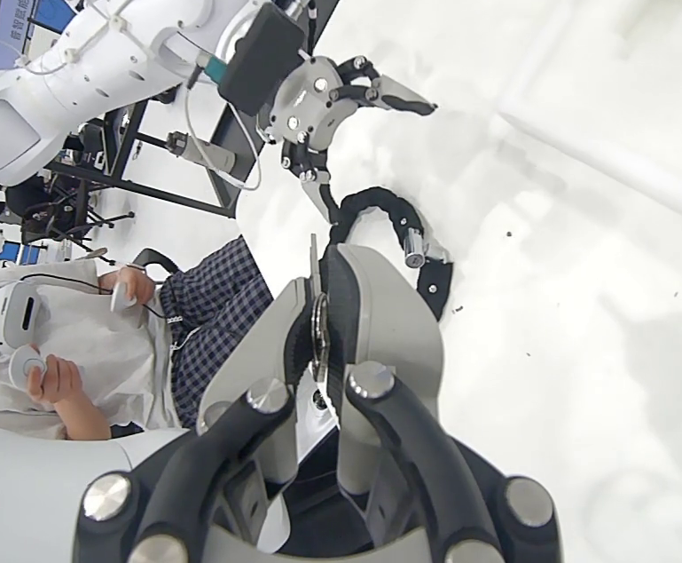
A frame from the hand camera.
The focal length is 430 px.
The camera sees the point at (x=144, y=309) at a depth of 97.0 centimeters.
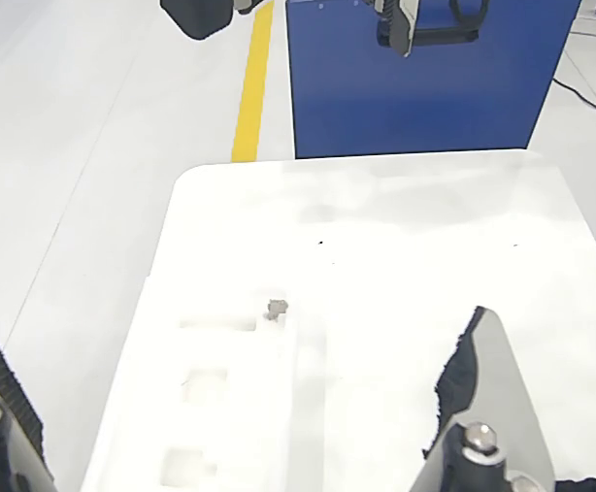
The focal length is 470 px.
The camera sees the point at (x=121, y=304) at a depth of 135.4 centimeters.
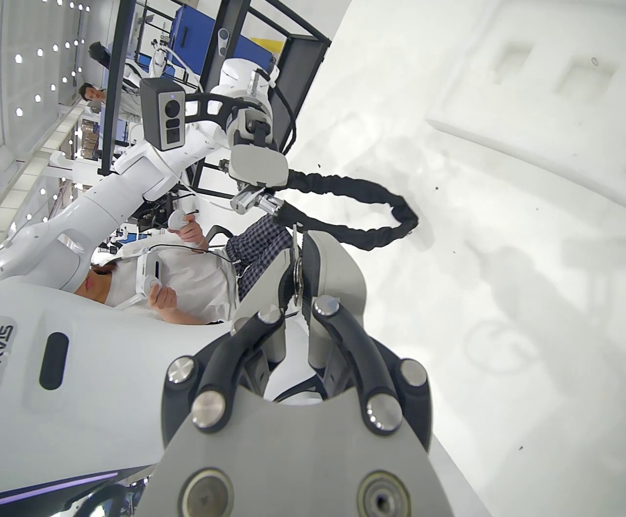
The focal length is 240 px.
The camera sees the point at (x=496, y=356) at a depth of 30.3 centimeters.
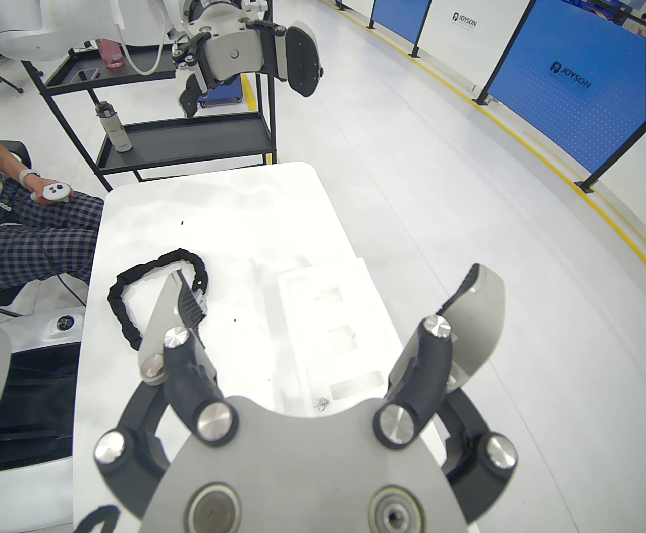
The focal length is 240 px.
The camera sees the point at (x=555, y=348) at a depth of 110.0 centimeters.
